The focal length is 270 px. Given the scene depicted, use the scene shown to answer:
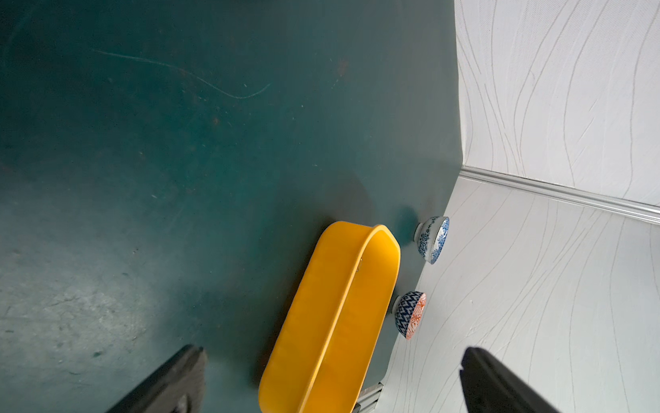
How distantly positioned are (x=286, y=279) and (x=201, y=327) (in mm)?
95

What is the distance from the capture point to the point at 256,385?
11.84 inches

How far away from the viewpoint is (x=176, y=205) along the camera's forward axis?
0.18 meters

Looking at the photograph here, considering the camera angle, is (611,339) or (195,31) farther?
(611,339)

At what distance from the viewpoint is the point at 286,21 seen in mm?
207

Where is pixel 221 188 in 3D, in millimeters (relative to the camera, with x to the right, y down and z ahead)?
(-80, -12, 202)

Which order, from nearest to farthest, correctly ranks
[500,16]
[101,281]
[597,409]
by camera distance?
[101,281], [500,16], [597,409]

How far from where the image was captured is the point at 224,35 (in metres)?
0.17

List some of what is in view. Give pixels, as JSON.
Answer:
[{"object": "box", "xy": [340, 311]}]

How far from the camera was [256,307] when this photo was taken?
0.27 meters

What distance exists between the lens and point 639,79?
44.8 centimetres

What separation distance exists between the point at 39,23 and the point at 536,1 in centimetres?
59.9

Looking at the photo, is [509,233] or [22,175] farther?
[509,233]

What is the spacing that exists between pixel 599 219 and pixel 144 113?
3.381 feet

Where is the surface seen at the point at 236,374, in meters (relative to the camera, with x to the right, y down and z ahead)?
(-0.094, 0.160, 0.270)

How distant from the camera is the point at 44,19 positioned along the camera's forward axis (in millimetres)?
116

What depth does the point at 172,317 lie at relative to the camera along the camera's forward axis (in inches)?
7.76

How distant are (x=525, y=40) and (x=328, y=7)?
0.45 meters
